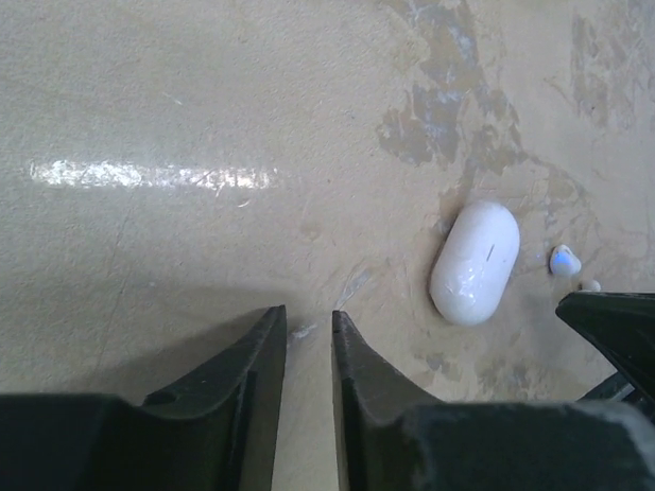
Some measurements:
Input: Which is closer: pixel x=138, y=286, pixel x=573, y=82? Return JSON.
Output: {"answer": "pixel x=138, y=286"}
Input: Range to pixel x=278, y=41? Report lengths in cm. Return JSON.
Output: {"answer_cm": 15.5}
Input: Camera-to-pixel x=522, y=60 range? Report lengths in cm. Return JSON.
Output: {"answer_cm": 26.4}
Input: Tell me the distance between pixel x=553, y=71 and pixel x=573, y=82. Report lengths in cm. Return JSON.
Output: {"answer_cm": 3.3}
Input: Nearer to camera: pixel x=553, y=71, or pixel x=322, y=445? Return JSON.
Output: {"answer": "pixel x=322, y=445"}
Input: Looking at this photo, what's the depth of pixel x=521, y=39? Report lengths in cm. Return JSON.
Output: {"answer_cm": 26.4}
